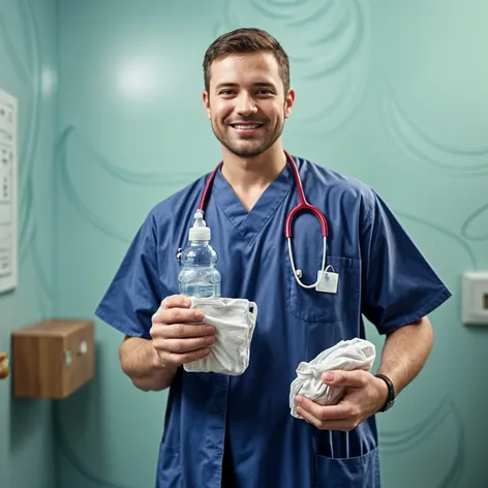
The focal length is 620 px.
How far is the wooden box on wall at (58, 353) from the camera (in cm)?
196.2
